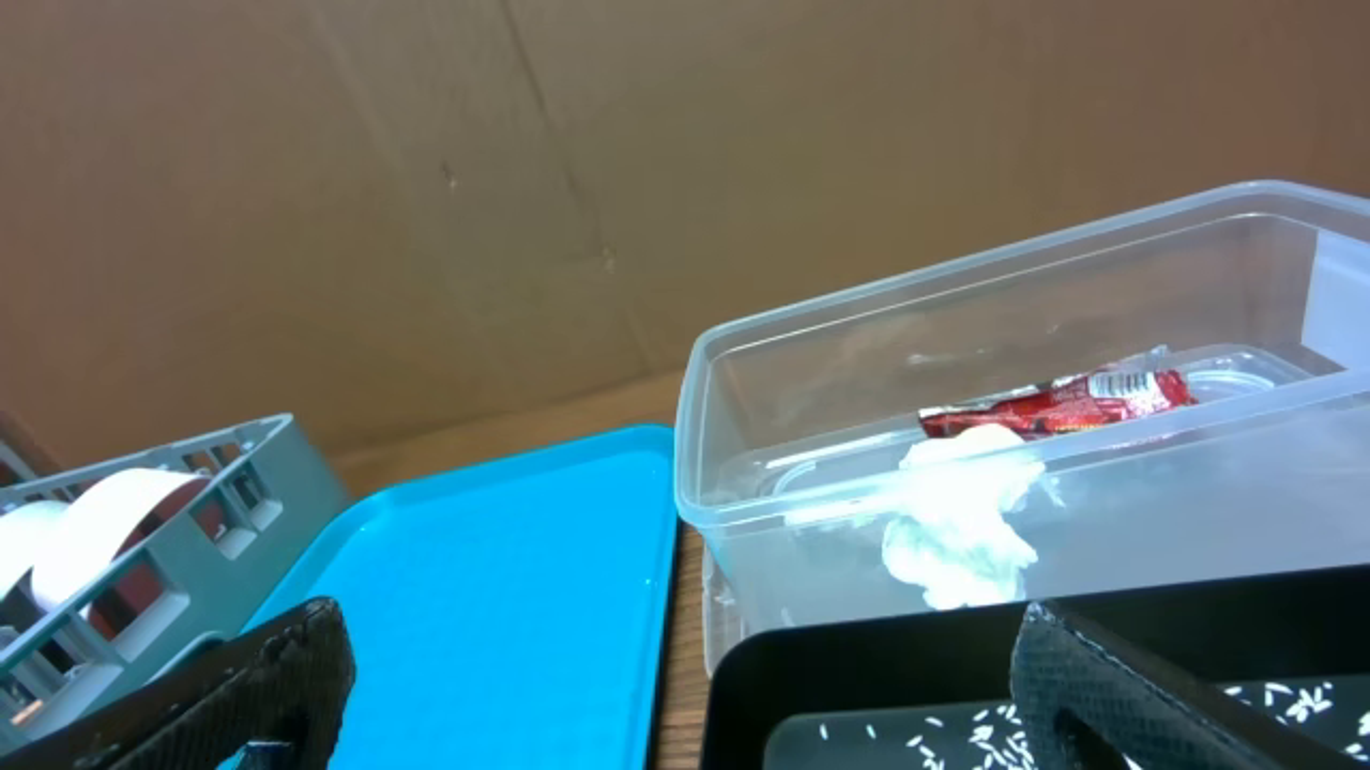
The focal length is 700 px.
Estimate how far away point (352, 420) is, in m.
0.726
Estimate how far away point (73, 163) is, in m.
0.632
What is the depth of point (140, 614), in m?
0.406
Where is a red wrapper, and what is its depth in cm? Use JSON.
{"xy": [1082, 403], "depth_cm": 35.9}
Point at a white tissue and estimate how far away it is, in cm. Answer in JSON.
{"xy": [953, 548], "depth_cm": 27.0}
